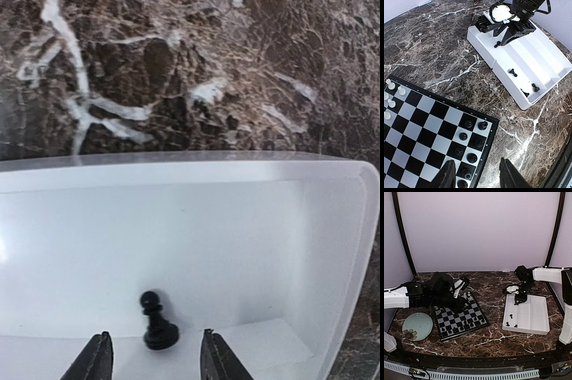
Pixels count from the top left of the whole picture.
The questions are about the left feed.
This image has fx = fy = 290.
1. what is distance of the black pawn @ (x=158, y=322) to the camera
A rough figure will do.
4 inches.
2. As the gripper's camera sees it, which way, up or down, to aim at the white tray @ (x=331, y=251)?
Up in the wrist-cam view.
3. Am I to the right of the white tray @ (x=331, y=251), meaning I should slide left? True or false?
False.
4. Would the white tray @ (x=331, y=251) remain out ahead of the end effector after it moves 1.3 inches forward? True or false?
False.
